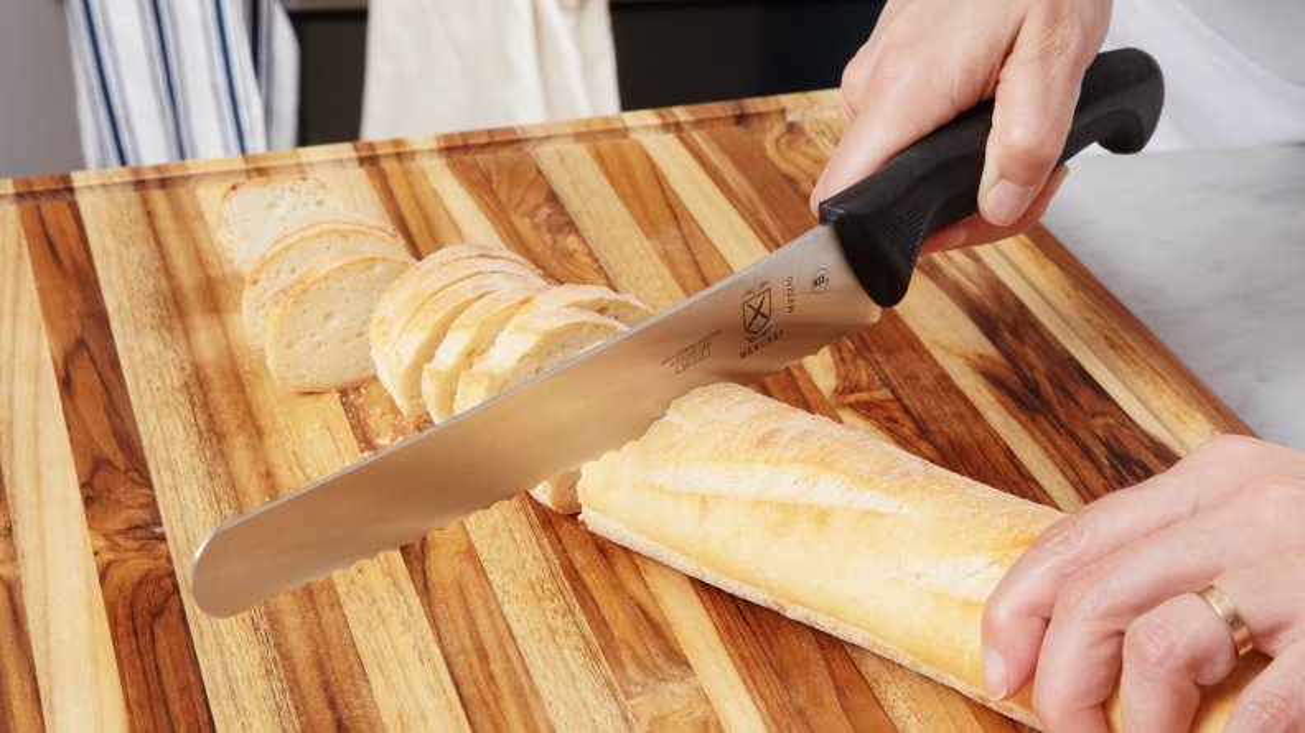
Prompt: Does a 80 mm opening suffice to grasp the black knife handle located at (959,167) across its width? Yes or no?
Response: yes

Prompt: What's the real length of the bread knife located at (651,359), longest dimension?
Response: around 373 mm

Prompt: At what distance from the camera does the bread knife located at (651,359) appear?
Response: around 550 mm

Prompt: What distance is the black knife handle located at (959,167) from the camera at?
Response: around 567 mm

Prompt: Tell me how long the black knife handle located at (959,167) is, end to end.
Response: around 126 mm

